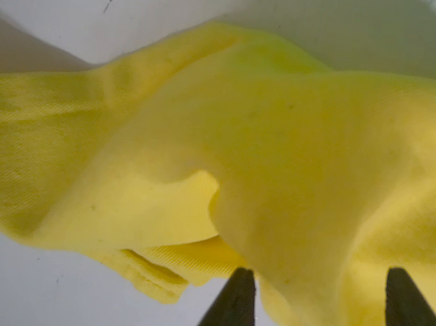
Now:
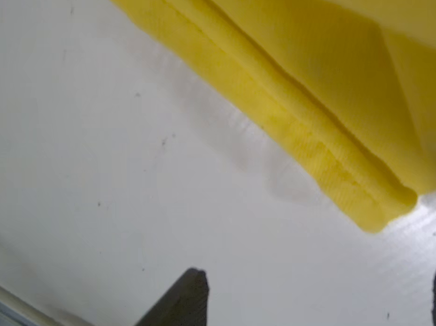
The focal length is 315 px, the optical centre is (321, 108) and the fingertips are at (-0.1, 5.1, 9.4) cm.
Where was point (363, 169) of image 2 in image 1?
[151, 273]
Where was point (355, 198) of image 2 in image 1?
[151, 287]
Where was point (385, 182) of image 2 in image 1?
[163, 277]
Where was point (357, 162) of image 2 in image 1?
[147, 270]
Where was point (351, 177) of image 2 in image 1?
[146, 278]
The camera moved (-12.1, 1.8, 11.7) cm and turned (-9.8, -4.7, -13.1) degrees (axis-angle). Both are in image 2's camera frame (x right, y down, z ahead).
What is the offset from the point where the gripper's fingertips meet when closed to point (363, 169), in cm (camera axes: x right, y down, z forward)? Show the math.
In image 1: (151, 273)
Lens distortion: small
With the camera's turn undone = (151, 273) rotated by (9.8, 4.7, 13.1) degrees = (168, 170)
Parallax in x = 168 - 363 = -195 px
Pixels from centre = 168 - 321 = -153 px
Depth = (focal length * move right - pixels from centre * move ahead) / parallax = (315 * (-12.1) - (-153) * 11.7) / (-195) = (-3811.5 - (-1790.1)) / (-195) = -2021.4 / (-195) = 10.4 cm
Right of the camera = (x - centre x) * depth / focal length = (363 - 321) * 10.4 / 315 = 1.4 cm
Down from the camera = (y - centre y) * depth / focal length = (169 - 108) * 10.4 / 315 = 2.0 cm
From the fingertips = (right, down, depth) - fingertips = (1.4, 2.0, 10.4) - (-0.1, 5.1, 9.4) = (1.5, -3.1, 1.0) cm
Would closing now pinch that exact spot? no
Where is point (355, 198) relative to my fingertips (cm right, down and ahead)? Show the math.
In image 1: (151, 287)
Lens distortion: small
With the camera's turn undone = (151, 287) rotated by (9.8, 4.7, 13.1) degrees = (166, 182)
Parallax in x = 166 - 355 = -189 px
Pixels from centre = 166 - 321 = -155 px
Depth = (focal length * move right - pixels from centre * move ahead) / parallax = (315 * (-12.1) - (-155) * 11.7) / (-189) = (-3811.5 - (-1813.5)) / (-189) = -1998 / (-189) = 10.6 cm
Right of the camera: about 1.2 cm
Down from the camera: about 2.8 cm
From the fingertips = (right, down, depth) - fingertips = (1.2, 2.8, 10.6) - (-0.1, 5.1, 9.4) = (1.3, -2.3, 1.2) cm
Would closing now pinch that exact spot? no
